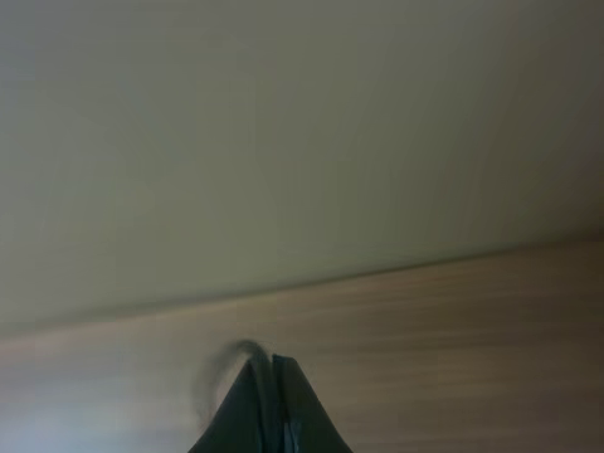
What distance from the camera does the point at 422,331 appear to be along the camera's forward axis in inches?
21.28

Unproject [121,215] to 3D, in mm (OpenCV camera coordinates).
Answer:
(-226, -13, 495)

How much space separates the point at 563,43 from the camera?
0.393 metres

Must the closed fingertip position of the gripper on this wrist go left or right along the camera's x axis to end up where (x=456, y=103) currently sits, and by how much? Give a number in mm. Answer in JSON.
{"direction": "right", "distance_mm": 165}

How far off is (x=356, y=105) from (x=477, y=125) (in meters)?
0.137

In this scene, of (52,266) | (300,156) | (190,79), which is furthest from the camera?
(52,266)

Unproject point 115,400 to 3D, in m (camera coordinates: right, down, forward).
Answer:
(-0.253, 0.236, 0.532)

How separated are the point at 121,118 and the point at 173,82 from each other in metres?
0.070

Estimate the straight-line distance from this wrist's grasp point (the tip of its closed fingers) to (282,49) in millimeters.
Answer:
338

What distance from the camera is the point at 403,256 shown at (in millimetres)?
604

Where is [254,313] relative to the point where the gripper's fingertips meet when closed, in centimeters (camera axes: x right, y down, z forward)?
(-6.3, 9.3, 50.0)

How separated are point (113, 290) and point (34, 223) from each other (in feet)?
0.518

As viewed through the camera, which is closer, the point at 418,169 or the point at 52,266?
the point at 418,169

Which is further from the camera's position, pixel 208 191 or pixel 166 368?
pixel 166 368

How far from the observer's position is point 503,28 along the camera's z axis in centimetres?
37.7

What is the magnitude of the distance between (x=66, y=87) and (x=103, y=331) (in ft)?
1.280

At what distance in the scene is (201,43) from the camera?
0.357 meters

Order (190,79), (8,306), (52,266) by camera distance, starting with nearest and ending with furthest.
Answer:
(190,79) < (52,266) < (8,306)

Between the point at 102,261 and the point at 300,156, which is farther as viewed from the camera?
the point at 102,261

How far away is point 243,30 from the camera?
0.354 metres

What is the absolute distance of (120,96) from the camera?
0.383 m

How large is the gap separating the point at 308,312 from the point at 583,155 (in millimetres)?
388

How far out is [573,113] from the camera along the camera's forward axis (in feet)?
1.482

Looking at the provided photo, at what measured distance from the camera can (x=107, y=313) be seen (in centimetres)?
63.3

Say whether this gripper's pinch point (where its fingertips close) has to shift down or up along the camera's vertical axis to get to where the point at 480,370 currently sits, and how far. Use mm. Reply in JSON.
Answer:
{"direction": "down", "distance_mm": 136}

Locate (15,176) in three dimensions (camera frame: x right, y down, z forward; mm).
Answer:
(-324, -56, 436)

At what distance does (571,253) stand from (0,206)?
29.47 inches
